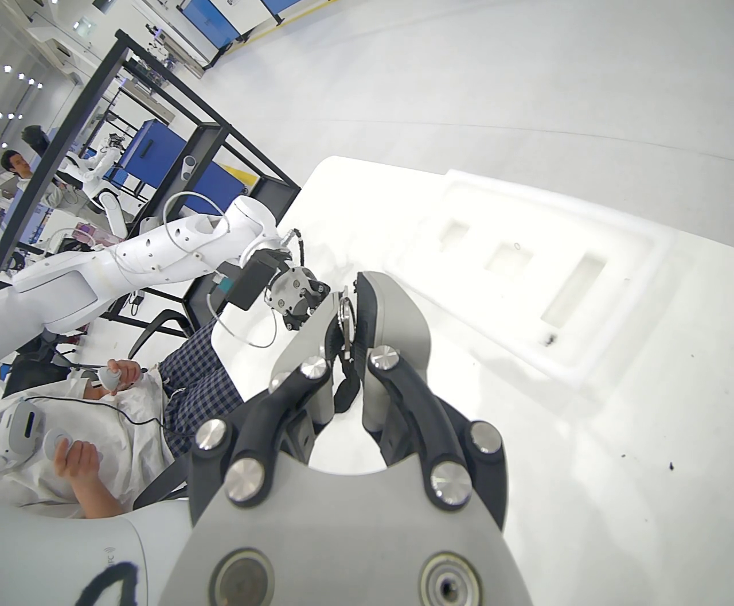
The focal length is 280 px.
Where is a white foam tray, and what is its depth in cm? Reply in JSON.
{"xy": [543, 272], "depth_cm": 33.7}
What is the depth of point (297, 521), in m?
0.05
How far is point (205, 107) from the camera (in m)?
0.82
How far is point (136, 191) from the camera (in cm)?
322.4
